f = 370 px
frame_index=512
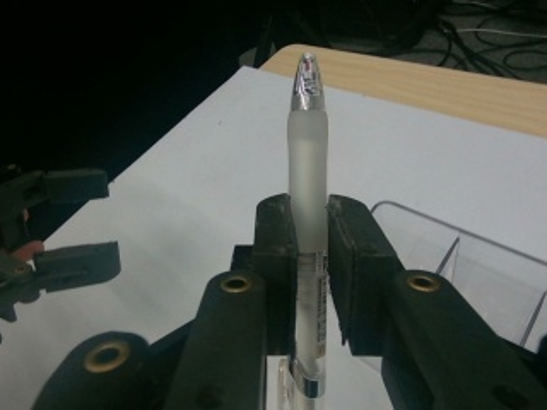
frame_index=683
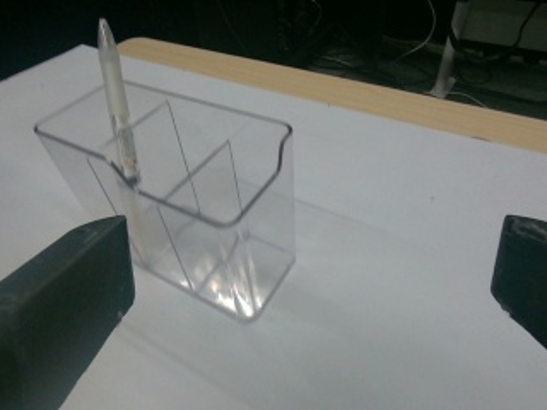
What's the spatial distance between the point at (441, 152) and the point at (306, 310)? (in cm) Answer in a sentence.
The point at (306, 310) lies at a distance from the point at (441, 152) of about 19.3 cm.
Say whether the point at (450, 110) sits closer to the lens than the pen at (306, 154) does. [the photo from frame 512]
no
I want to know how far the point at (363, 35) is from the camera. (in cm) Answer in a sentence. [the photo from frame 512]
From where the picture was taken, the point at (363, 35) is about 153.2 cm away.
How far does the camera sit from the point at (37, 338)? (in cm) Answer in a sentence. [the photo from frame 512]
Along the camera's viewing axis, the point at (37, 338) is 33.9 cm out.
